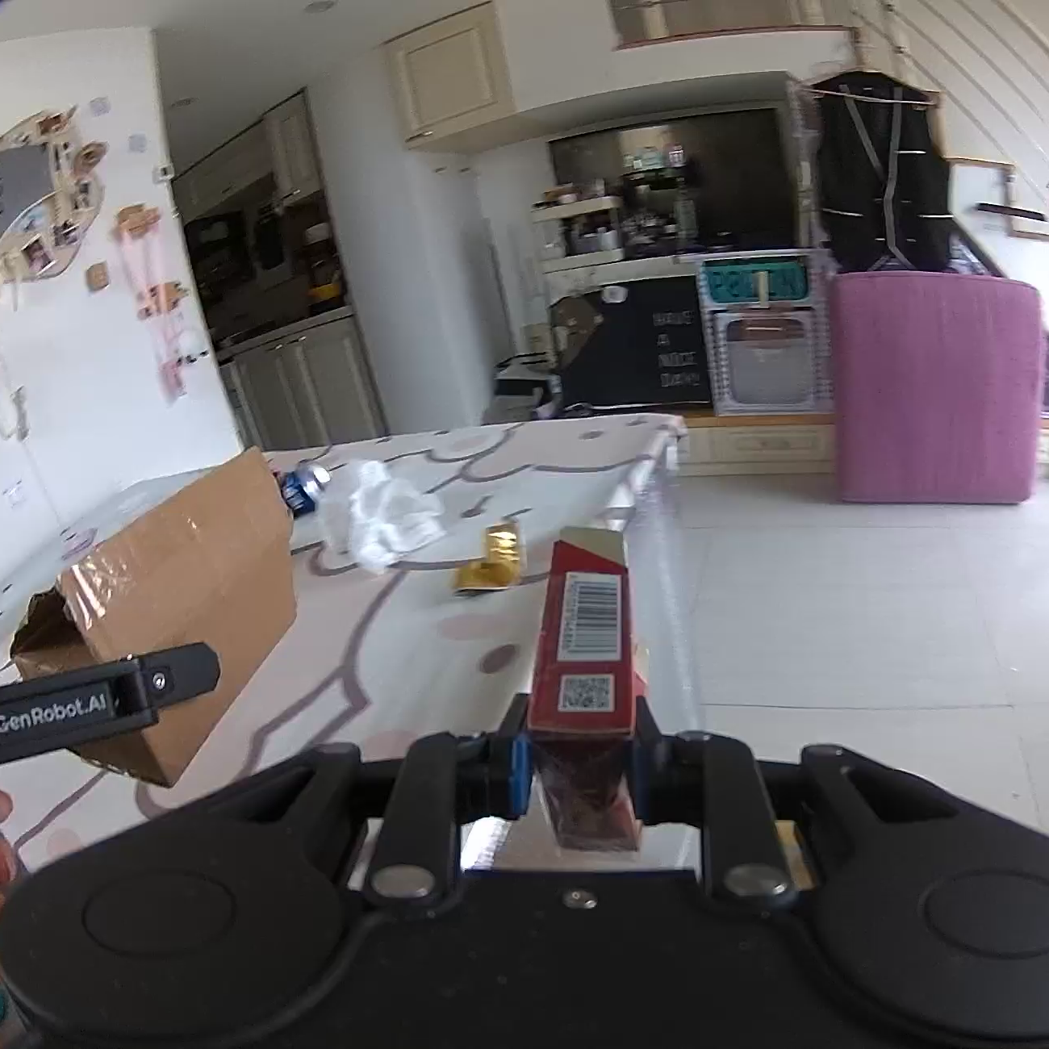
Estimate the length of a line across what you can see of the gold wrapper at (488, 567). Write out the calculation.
True size ~ 4.4 cm
Edge pixels: (485, 529), (490, 589)
Size in pixels = sqrt((490 - 485)**2 + (589 - 529)**2) = 60 px
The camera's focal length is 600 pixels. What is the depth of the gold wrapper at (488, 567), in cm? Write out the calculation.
Distance from the camera = focal length * true size / size in pixels = 600 * 4.4 / 60 = 44.0 cm
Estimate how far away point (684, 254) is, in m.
1.877
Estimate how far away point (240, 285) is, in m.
2.904
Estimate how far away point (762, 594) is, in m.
1.594
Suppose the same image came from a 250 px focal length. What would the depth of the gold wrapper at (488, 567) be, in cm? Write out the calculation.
Distance from the camera = focal length * true size / size in pixels = 250 * 4.4 / 60 = 18.3 cm
